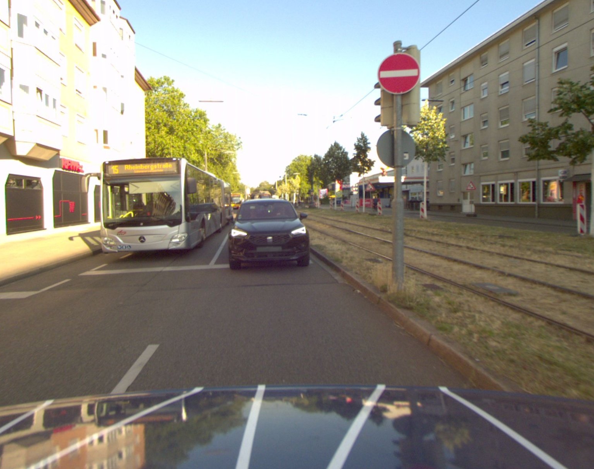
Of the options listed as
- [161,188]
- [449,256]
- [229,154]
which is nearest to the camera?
[161,188]

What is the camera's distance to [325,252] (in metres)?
11.0

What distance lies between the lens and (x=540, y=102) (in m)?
26.3

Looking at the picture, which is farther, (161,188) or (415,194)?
(415,194)

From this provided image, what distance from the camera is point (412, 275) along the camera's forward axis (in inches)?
312

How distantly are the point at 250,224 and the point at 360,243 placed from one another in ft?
20.7

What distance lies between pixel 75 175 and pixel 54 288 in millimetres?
14404

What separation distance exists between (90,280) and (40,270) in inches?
74.8

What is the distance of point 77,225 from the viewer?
19.0m

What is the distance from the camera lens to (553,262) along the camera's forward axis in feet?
31.3

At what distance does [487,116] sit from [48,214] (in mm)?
33835

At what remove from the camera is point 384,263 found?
9.18 meters

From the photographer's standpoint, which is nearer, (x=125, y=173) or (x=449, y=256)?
(x=125, y=173)

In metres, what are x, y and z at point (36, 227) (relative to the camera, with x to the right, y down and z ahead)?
(-12.03, -0.30, 15.12)

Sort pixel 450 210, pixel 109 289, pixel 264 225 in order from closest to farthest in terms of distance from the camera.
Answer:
pixel 109 289
pixel 264 225
pixel 450 210

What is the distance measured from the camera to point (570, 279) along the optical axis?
25.3ft

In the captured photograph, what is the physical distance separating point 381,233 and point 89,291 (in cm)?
1327

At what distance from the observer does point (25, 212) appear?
1413 cm

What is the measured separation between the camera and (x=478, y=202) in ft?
110

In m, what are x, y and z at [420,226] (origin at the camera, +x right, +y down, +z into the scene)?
(6.53, -0.51, 19.88)

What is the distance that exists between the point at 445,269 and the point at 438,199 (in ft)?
110

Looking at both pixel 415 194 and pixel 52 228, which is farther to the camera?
pixel 415 194

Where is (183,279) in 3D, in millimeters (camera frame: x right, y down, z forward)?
(-2602, 1007, 7850)
